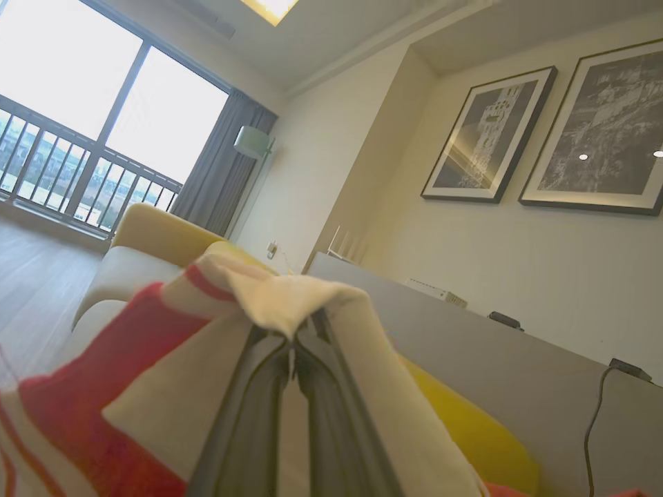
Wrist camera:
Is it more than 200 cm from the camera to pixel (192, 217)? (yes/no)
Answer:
yes
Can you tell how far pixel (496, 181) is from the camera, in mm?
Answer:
1461 mm
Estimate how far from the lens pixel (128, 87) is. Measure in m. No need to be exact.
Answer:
3.08 m
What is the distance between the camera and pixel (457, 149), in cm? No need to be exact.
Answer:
171 cm
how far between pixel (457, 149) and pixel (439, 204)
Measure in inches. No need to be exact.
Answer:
11 in
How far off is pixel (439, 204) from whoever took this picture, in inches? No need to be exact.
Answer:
66 in
